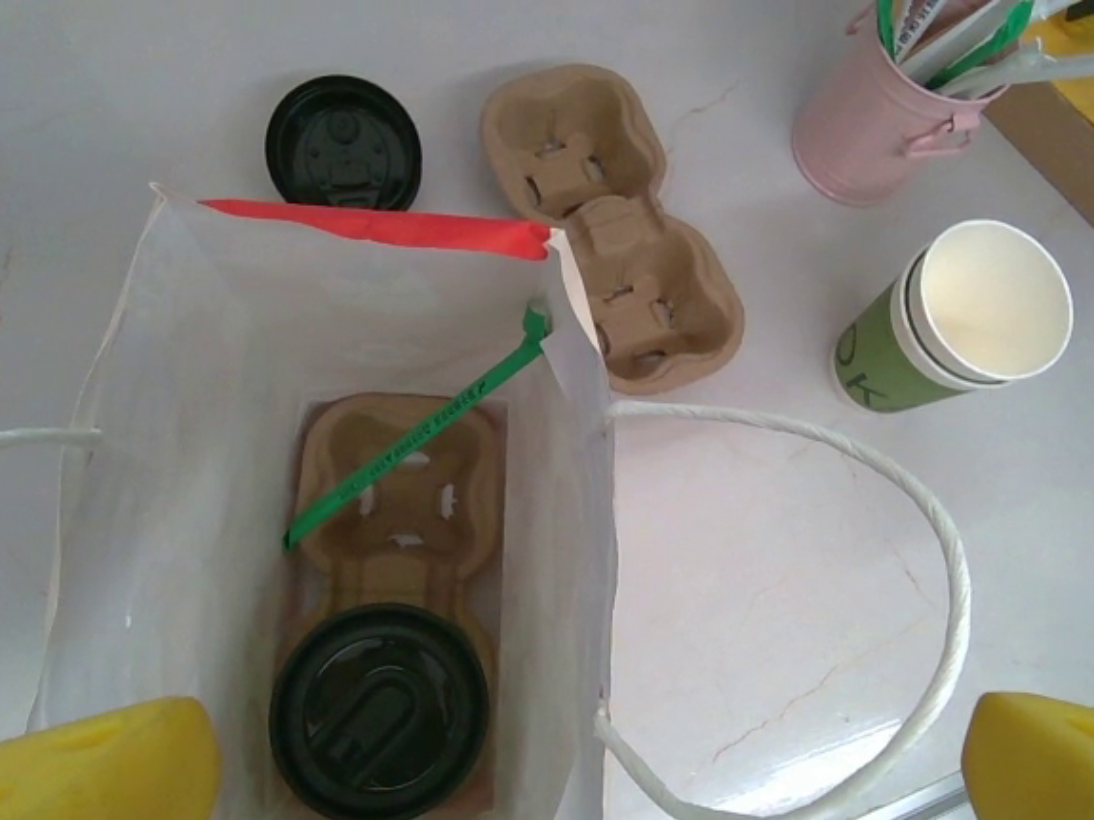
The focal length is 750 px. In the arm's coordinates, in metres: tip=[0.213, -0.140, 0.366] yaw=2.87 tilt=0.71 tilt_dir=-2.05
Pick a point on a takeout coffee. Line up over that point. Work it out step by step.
Takeout coffee: pixel (379, 714)
Where the gripper would land: (488, 662)
Gap right in the picture ≈ -0.046 m
Gap up in the picture ≈ -0.017 m
Picture right, in the arm's axes = (cos(yaw), sin(yaw)) = (cos(2.87), sin(2.87)) = (-0.963, 0.268)
Picture up, in the arm's axes = (-sin(yaw), cos(yaw)) = (-0.268, -0.963)
Move = gap right × picture right + gap up × picture up = -0.046 × (-0.963, 0.268) + (-0.017) × (-0.268, -0.963) = (0.049, 0.004) m
New position = tip + move = (0.213, -0.140) + (0.049, 0.004) = (0.262, -0.136) m
Distance to move = √(0.049² + 0.004²) = 0.049 m
Lined up before moving (within 0.02 m)? 0.049 ≥ 0.02, so no
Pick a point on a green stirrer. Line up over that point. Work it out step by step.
Green stirrer: pixel (413, 434)
Where the gripper would land: (488, 662)
Gap right in the picture ≈ -0.037 m
Gap up in the picture ≈ 0.101 m
Picture right, in the arm's axes = (cos(yaw), sin(yaw)) = (cos(2.87), sin(2.87)) = (-0.963, 0.268)
Picture up, in the arm's axes = (-sin(yaw), cos(yaw)) = (-0.268, -0.963)
Move = gap right × picture right + gap up × picture up = -0.037 × (-0.963, 0.268) + 0.101 × (-0.268, -0.963) = (0.009, -0.107) m
New position = tip + move = (0.213, -0.140) + (0.009, -0.107) = (0.222, -0.247) m
Distance to move = √(0.009² + (-0.107)²) = 0.107 m
Lined up before moving (within 0.02 m)? 0.107 ≥ 0.02, so no
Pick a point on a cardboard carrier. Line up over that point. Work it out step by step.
Cardboard carrier: pixel (404, 486)
Where the gripper would land: (488, 662)
Gap right in the picture ≈ -0.049 m
Gap up in the picture ≈ 0.102 m
Picture right, in the arm's axes = (cos(yaw), sin(yaw)) = (cos(2.87), sin(2.87)) = (-0.963, 0.268)
Picture up, in the arm's axes = (-sin(yaw), cos(yaw)) = (-0.268, -0.963)
Move = gap right × picture right + gap up × picture up = -0.049 × (-0.963, 0.268) + 0.102 × (-0.268, -0.963) = (0.020, -0.111) m
New position = tip + move = (0.213, -0.140) + (0.020, -0.111) = (0.233, -0.251) m
Distance to move = √(0.020² + (-0.111)²) = 0.113 m
Lined up before moving (within 0.02 m)? 0.113 ≥ 0.02, so no
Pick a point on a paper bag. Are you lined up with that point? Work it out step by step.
Paper bag: pixel (195, 305)
Where the gripper would land: (488, 662)
Gap right in the picture ≈ -0.099 m
Gap up in the picture ≈ 0.114 m
Picture right, in the arm's axes = (cos(yaw), sin(yaw)) = (cos(2.87), sin(2.87)) = (-0.963, 0.268)
Picture up, in the arm's axes = (-sin(yaw), cos(yaw)) = (-0.268, -0.963)
Move = gap right × picture right + gap up × picture up = -0.099 × (-0.963, 0.268) + 0.114 × (-0.268, -0.963) = (0.065, -0.136) m
New position = tip + move = (0.213, -0.140) + (0.065, -0.136) = (0.278, -0.276) m
Distance to move = √(0.065² + (-0.136)²) = 0.151 m
Lined up (within 0.02 m)? 0.151 ≥ 0.02, so no
